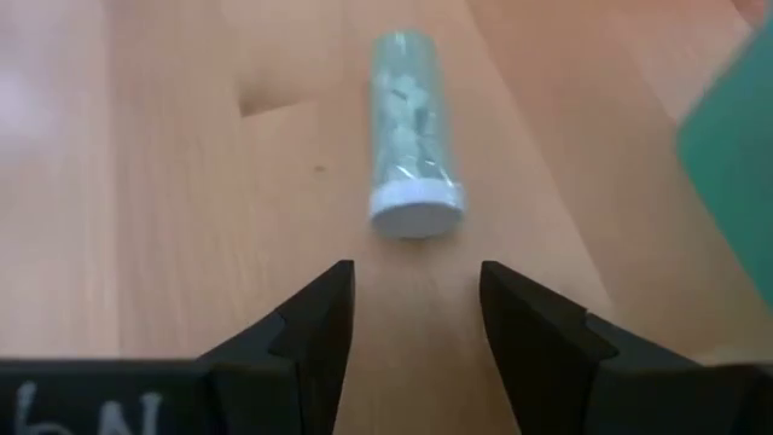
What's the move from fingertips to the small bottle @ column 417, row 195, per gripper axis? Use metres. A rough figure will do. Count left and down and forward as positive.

(0.00, -0.03, 0.00)

